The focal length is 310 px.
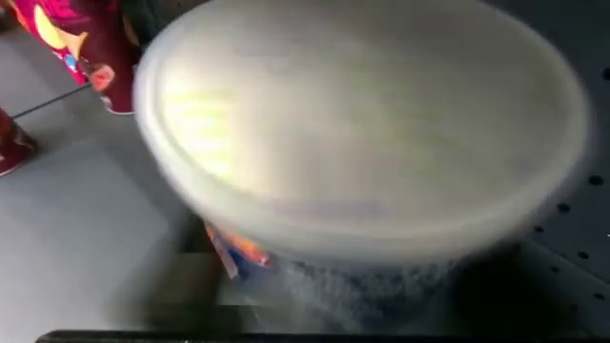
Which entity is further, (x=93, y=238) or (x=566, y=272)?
(x=93, y=238)

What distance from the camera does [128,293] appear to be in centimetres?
22.9

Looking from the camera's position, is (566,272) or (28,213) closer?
(566,272)

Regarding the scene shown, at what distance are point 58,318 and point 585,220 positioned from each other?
0.339 metres

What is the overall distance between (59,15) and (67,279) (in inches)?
8.63

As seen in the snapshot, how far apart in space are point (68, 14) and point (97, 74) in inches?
2.34

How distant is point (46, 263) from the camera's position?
0.241 metres

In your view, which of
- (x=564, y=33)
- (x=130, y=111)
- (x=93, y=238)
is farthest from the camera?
(x=130, y=111)

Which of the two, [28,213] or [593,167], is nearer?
[593,167]

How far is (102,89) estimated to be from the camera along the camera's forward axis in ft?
1.065

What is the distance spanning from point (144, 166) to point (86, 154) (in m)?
0.066

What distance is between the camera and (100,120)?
0.350m

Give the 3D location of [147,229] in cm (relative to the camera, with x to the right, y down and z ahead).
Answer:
(-13.2, 4.8, 26.3)

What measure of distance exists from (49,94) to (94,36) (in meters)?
0.164

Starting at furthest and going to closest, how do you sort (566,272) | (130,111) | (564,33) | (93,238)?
(130,111)
(93,238)
(566,272)
(564,33)

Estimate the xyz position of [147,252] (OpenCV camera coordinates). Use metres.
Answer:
(-0.126, 0.064, 0.249)

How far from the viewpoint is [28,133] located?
0.336 metres

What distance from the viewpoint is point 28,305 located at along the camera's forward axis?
0.221m

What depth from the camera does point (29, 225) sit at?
262 millimetres

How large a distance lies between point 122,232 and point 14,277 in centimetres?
7.5

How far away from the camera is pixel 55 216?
26.8 centimetres

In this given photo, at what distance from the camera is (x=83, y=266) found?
240 millimetres

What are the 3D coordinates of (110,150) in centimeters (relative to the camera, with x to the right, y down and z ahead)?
(-20.0, -2.3, 32.1)
